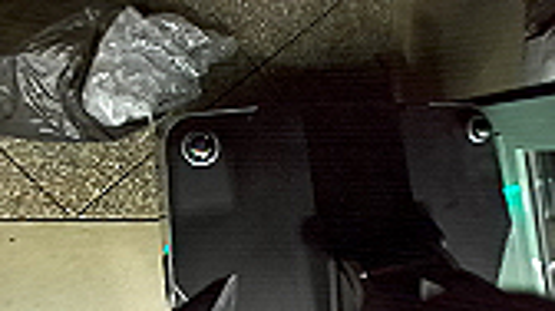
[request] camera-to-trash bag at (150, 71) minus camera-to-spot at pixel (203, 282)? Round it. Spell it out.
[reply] Nine centimetres.
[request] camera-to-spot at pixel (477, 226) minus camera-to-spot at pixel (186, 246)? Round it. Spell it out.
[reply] Ten centimetres.
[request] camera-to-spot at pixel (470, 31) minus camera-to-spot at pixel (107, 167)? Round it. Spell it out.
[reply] Thirty-seven centimetres.
